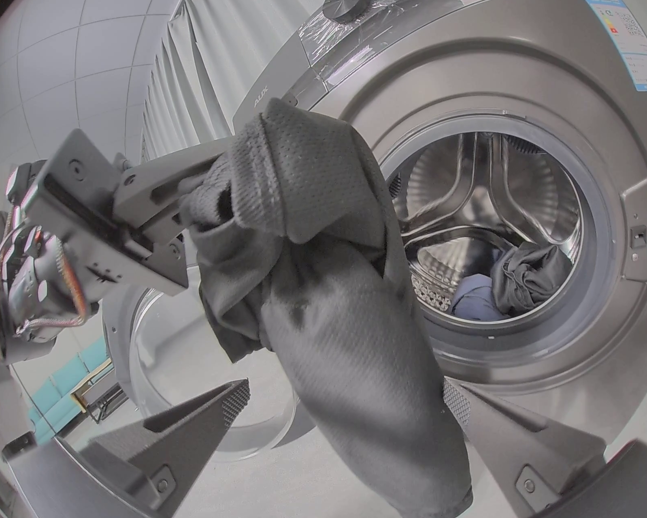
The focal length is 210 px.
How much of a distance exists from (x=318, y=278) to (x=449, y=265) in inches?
21.94

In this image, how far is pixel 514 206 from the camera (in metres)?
0.343

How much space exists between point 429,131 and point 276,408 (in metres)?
0.463

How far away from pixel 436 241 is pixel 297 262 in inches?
21.09

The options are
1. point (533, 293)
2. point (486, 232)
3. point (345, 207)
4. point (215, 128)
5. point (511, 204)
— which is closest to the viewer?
point (345, 207)

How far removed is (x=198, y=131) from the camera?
122.6 cm

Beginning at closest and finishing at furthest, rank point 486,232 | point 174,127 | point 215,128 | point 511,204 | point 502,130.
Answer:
point 502,130 < point 511,204 < point 486,232 < point 215,128 < point 174,127

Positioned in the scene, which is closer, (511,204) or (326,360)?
(326,360)

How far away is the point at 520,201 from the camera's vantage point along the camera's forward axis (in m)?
0.332

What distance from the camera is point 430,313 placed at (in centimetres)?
34.2

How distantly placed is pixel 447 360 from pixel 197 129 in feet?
5.853

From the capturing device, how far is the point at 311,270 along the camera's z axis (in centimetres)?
9.0

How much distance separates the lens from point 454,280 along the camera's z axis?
0.520 metres

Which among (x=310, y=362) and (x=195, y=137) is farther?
(x=195, y=137)

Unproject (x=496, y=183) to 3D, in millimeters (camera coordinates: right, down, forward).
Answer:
(364, -171, 352)

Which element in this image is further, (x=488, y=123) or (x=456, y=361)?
(x=456, y=361)

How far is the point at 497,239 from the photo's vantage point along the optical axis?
39.4cm

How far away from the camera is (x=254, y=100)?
30.1 cm

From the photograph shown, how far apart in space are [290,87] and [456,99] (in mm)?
205

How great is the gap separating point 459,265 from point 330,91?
50.9 cm

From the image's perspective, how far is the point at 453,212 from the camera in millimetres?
449

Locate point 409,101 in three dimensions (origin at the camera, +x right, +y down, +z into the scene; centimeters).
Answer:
(8.8, -17.0, 18.5)

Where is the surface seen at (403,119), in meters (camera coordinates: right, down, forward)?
(0.085, -0.155, 0.198)
